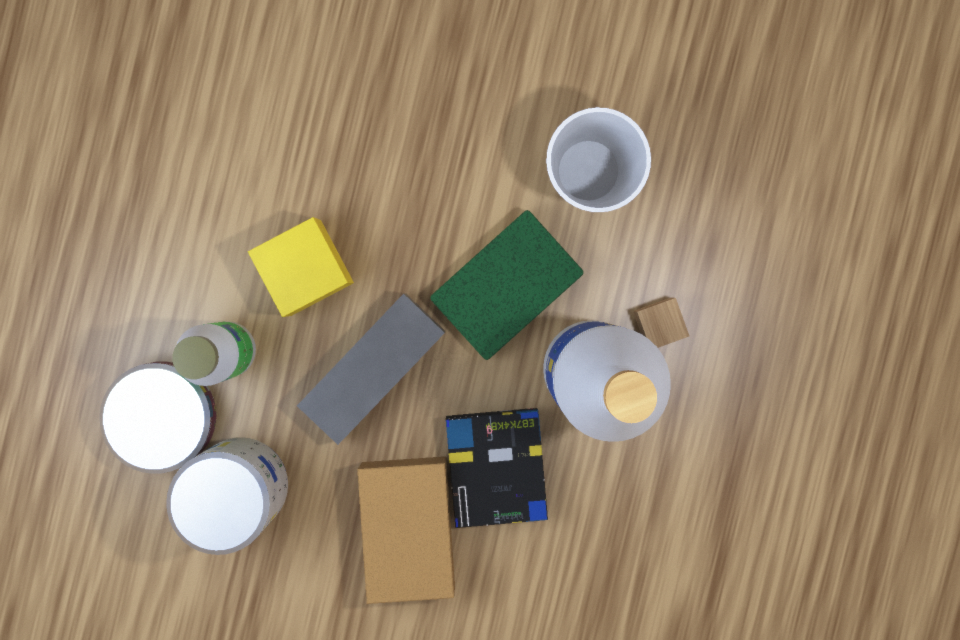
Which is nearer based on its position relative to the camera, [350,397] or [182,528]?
[182,528]

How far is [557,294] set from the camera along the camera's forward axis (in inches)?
44.21

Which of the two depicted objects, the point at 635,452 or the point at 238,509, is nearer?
the point at 238,509

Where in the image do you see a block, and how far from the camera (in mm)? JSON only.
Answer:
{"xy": [300, 267], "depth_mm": 1094}

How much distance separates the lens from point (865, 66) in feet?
3.760

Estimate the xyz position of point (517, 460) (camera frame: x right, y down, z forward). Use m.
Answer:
(0.029, 0.108, 1.124)

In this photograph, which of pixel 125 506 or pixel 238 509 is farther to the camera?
pixel 125 506

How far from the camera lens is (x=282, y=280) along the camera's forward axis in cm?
109.4

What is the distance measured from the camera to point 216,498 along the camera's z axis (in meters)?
1.043

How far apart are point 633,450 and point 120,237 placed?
437 millimetres

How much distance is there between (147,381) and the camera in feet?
3.662

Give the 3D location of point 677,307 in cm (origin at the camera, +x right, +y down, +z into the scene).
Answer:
(15.1, -1.0, 111.9)

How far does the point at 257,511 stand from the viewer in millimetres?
1043

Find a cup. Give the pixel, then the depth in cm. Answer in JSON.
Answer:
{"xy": [598, 159], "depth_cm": 114.3}

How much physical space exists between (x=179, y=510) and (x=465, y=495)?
0.719ft

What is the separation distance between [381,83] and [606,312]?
25.2cm

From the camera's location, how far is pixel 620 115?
104.6 centimetres

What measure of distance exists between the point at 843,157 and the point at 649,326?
0.678 ft

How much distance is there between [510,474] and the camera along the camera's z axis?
112.4cm
